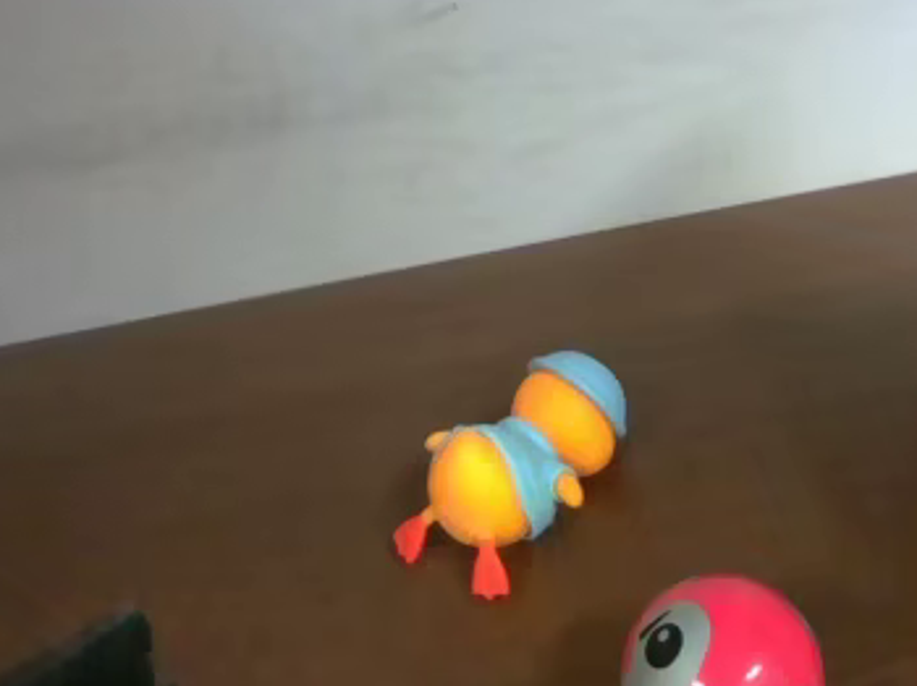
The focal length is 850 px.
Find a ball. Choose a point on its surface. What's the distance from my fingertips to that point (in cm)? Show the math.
Where the fingertips would meet: at (569, 651), depth ~ 9.5 cm
Ball: at (721, 676), depth ~ 22.5 cm
Forward = object depth - fingertip depth = 22.5 - 9.5 = 13.0 cm
Right of the fingertips ~ 3.9 cm
Down from the fingertips ~ 5.3 cm
Straight-line distance = sqrt(forward**2 + right**2 + down**2) = sqrt(13.0**2 + 3.9**2 + 5.3**2) = 14.6 cm
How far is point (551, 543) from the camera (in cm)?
35.6
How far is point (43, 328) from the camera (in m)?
0.635
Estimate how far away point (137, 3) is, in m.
0.533
